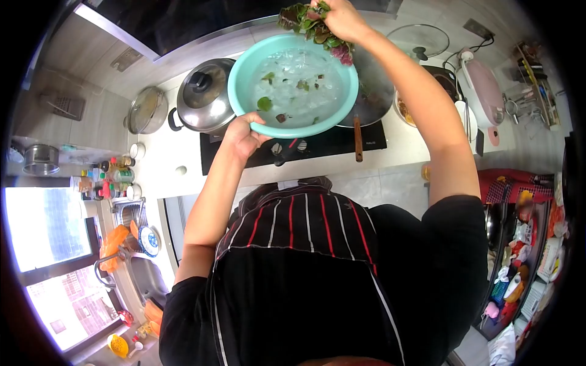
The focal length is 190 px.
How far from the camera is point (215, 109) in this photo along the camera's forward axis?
1.701 feet

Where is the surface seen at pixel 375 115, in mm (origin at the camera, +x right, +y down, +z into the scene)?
(272, -212, 542)

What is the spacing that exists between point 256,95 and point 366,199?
4.252 feet

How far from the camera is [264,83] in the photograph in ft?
1.481

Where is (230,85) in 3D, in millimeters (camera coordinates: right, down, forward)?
(-139, -216, 372)

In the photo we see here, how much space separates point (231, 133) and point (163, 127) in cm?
72.3

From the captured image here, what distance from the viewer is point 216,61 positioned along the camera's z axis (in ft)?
1.612

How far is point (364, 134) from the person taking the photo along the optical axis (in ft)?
2.278

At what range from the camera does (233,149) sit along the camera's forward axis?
333mm

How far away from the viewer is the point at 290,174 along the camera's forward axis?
73.2 cm

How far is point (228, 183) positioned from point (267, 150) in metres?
0.412

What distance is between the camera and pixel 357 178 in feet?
4.503

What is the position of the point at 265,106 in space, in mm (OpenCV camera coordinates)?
(-66, -181, 436)

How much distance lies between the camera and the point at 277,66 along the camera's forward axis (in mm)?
439

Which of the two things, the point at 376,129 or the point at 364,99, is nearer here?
the point at 364,99

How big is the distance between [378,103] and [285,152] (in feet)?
1.122

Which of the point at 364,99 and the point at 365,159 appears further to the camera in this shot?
the point at 365,159

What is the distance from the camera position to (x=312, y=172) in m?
0.727

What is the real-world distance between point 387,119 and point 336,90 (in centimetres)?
38.6

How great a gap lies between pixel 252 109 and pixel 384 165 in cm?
55.2

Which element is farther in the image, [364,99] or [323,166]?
[323,166]
